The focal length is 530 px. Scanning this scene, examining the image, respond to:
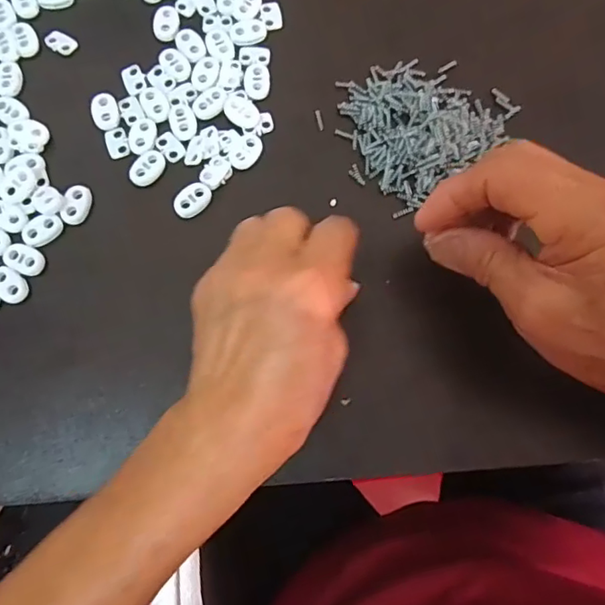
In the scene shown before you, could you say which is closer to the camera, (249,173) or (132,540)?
(132,540)

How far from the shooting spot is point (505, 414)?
0.943ft

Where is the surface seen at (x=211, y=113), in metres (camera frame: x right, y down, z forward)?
(-0.054, -0.112, 0.303)

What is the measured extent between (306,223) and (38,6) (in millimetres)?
234

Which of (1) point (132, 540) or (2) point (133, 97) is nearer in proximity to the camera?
(1) point (132, 540)

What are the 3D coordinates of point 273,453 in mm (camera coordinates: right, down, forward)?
(-12, 60, 211)

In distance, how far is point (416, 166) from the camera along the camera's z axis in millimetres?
300

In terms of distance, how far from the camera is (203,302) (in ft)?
0.749

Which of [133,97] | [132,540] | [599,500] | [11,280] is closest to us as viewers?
[132,540]

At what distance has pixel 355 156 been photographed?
0.305 meters

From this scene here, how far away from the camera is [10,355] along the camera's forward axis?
0.902ft

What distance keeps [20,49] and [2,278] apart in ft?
0.475

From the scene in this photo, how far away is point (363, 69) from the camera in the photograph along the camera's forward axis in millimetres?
317

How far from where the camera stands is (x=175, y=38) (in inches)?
12.23

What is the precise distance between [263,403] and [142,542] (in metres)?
0.070

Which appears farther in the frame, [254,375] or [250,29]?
[250,29]

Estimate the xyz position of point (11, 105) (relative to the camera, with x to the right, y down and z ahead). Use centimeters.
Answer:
(-17.3, -11.7, 29.8)

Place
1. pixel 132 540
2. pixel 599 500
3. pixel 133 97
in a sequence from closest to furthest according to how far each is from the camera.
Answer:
pixel 132 540 → pixel 133 97 → pixel 599 500

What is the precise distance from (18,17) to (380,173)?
0.798 feet

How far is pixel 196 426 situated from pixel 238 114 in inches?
7.25

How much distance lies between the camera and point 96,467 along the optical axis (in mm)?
267

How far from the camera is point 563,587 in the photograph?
29.7 centimetres

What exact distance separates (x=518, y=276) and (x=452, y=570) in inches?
8.04
